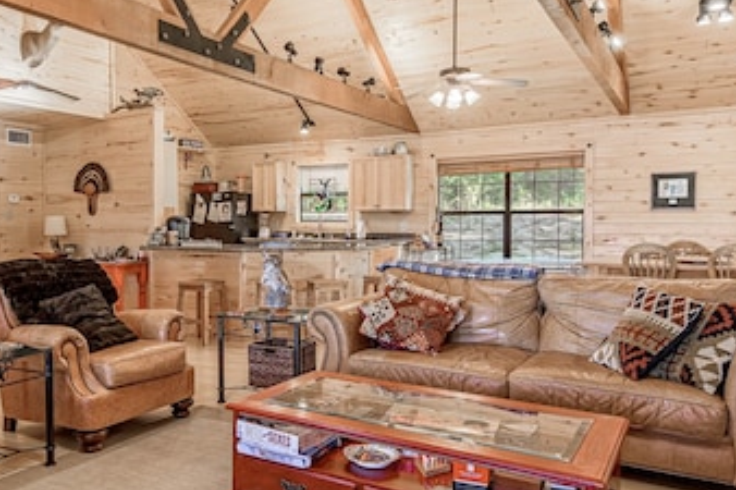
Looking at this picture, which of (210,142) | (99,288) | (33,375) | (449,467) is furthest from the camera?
(210,142)

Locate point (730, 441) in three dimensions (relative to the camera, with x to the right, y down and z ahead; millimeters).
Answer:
(1494, 832, 3122)

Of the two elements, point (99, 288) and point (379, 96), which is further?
point (379, 96)

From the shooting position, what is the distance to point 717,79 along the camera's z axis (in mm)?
7144

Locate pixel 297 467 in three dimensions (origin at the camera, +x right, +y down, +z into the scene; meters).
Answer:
(-0.28, 0.82, 2.42)

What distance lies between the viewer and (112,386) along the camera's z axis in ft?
10.8

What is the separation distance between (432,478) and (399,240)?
6339 mm

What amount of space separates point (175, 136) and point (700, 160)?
607cm

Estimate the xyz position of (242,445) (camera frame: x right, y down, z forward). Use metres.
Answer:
(-0.50, 0.79, 2.52)

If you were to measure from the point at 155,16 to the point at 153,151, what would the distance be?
121 inches

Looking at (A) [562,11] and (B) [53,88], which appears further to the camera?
(B) [53,88]

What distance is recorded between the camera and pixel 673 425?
124 inches

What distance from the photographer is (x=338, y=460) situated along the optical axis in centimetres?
250

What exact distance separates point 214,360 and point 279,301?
1434 mm

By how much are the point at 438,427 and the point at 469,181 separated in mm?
6495

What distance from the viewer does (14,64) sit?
5.99 meters

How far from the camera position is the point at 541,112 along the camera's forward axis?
26.1 ft

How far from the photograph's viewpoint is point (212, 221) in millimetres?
8514

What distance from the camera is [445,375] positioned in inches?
138

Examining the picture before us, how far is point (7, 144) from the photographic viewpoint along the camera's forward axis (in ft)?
23.7

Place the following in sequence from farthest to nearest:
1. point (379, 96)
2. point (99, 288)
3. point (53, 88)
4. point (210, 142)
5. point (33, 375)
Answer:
point (210, 142), point (379, 96), point (53, 88), point (99, 288), point (33, 375)

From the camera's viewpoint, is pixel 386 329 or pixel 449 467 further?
pixel 386 329

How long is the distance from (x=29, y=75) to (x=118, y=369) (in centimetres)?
432
